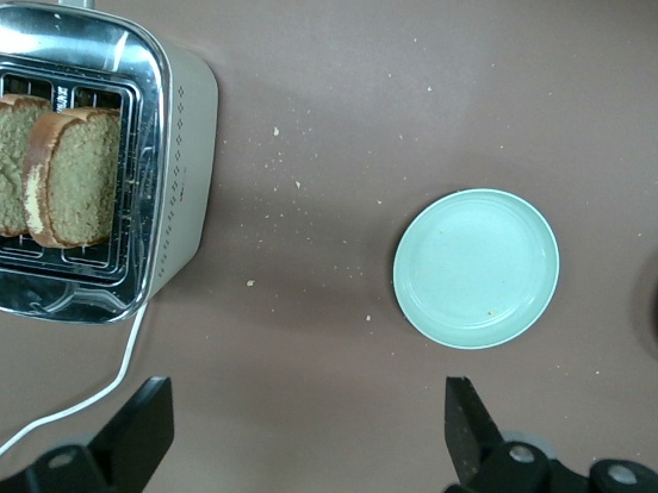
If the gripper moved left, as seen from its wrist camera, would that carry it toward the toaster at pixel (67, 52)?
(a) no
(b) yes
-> b
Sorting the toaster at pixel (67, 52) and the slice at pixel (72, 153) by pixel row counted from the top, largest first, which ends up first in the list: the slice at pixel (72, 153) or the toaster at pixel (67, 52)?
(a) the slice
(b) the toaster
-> a
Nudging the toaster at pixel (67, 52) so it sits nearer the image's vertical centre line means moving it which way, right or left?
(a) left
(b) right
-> b
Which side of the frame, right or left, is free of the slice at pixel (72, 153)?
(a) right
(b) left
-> a
